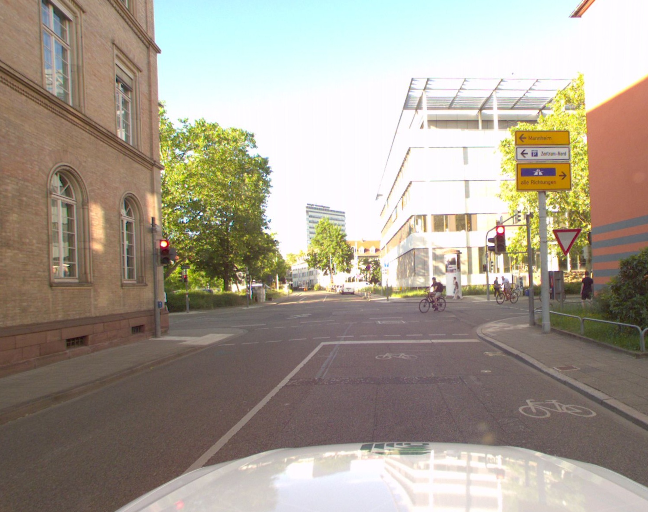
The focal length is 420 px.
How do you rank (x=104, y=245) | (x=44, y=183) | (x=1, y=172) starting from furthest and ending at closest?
(x=104, y=245)
(x=44, y=183)
(x=1, y=172)

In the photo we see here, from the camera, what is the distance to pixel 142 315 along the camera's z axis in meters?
14.4

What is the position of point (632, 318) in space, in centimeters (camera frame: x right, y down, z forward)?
(649, 127, 787)

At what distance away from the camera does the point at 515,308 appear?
20605mm

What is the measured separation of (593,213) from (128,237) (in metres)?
17.0

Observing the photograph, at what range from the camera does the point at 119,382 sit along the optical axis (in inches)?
333

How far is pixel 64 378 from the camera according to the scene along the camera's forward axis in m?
8.61

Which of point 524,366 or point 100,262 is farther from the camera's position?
point 100,262

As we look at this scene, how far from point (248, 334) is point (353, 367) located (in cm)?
836

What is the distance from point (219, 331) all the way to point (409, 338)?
8375 mm

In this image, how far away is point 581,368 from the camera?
6392mm

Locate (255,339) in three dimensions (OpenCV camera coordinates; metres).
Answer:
(-2.02, 2.63, 13.65)

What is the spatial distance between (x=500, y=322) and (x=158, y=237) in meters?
12.6

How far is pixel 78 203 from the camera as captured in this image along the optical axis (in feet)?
39.3

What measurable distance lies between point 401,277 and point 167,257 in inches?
1822

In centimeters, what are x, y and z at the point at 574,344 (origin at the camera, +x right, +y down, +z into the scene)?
(547, 189, 830)

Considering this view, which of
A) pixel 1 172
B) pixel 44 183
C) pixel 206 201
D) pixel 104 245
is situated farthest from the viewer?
pixel 206 201

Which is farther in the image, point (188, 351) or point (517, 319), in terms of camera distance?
point (517, 319)

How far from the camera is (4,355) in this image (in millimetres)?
8969

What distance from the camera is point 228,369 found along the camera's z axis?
8786 millimetres

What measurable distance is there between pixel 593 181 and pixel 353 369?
1399 cm

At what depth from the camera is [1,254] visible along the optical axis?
9219mm

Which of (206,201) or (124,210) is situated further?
(206,201)
